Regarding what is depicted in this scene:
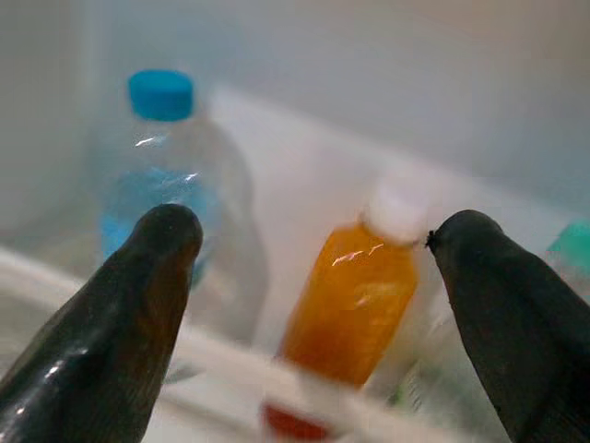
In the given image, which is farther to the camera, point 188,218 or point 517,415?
point 188,218

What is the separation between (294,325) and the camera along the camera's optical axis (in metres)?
0.205

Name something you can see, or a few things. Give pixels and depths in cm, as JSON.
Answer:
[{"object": "orange bottle", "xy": [355, 294], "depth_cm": 17.0}]

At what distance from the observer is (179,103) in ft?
0.576

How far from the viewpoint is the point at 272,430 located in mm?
208

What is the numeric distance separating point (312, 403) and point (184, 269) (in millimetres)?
109

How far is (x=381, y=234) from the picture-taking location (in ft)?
0.544

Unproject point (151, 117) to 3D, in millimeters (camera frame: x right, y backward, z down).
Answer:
(-69, -177, -48)

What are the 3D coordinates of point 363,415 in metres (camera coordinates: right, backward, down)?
(0.030, -0.157, 0.085)

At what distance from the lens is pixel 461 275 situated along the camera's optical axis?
86 millimetres

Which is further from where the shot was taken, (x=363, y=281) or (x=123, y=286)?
(x=363, y=281)

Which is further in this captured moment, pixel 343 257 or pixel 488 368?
pixel 343 257

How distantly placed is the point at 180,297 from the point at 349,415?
112mm

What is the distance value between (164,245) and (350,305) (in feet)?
0.372

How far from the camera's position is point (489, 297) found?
0.074m

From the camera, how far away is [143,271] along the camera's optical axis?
68 millimetres

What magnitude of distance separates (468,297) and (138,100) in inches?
6.40

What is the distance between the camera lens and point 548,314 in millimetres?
61
